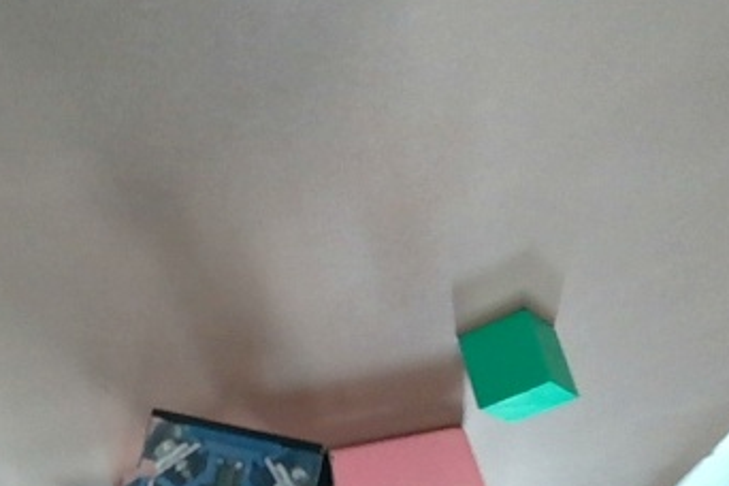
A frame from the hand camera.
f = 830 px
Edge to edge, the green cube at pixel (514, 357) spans 0.058 m.
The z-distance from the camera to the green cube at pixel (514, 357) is 0.499 m.
